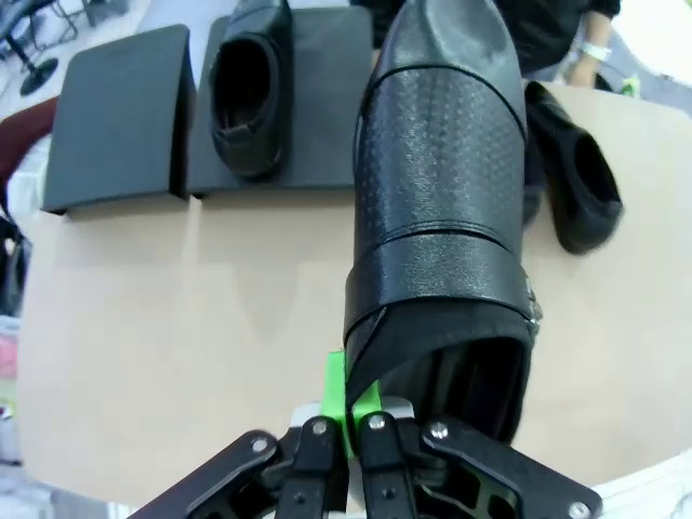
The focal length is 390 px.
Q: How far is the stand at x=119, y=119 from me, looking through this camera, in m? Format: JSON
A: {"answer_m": 0.418}
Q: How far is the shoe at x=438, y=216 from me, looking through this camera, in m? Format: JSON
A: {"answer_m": 0.121}
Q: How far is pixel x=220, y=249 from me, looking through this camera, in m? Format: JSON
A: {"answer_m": 0.456}
